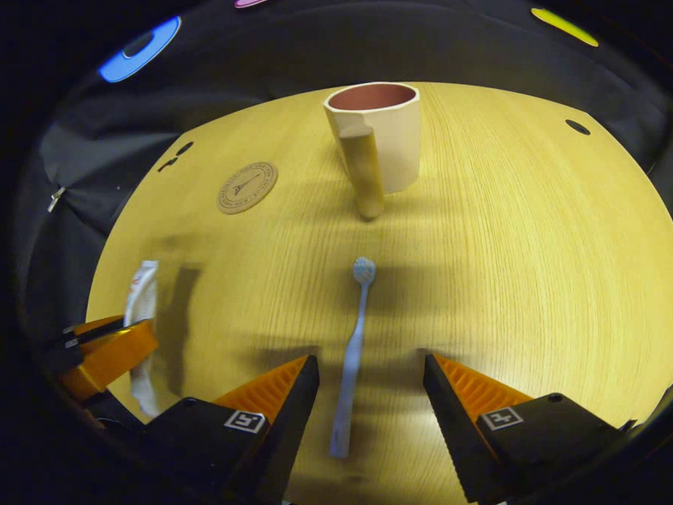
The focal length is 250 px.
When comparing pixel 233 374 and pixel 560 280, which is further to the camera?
pixel 233 374

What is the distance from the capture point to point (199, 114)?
0.47 metres

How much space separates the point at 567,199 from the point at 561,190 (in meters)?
0.02

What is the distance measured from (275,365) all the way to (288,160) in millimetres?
271

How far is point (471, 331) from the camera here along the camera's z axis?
0.14m

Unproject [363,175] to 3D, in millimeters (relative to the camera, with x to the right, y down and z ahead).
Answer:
(17, -58, 152)

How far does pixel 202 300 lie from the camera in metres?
0.22

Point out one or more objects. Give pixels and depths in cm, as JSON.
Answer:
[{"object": "pale blue toothbrush", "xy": [357, 324], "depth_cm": 16.8}, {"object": "beige cup", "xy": [385, 130], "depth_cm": 15.3}]

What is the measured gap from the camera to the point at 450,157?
0.23 metres

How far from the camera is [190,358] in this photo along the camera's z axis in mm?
192

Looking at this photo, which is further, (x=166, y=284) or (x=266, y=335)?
(x=166, y=284)

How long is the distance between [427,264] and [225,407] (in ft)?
0.56

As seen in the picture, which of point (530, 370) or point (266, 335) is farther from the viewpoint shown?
point (266, 335)

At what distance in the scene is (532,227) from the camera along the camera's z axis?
0.16m

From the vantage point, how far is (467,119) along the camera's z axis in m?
0.26

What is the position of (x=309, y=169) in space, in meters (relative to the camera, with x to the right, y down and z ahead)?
(-0.034, -0.113, 0.273)

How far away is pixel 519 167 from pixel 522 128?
0.408 feet

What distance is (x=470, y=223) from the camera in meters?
0.18
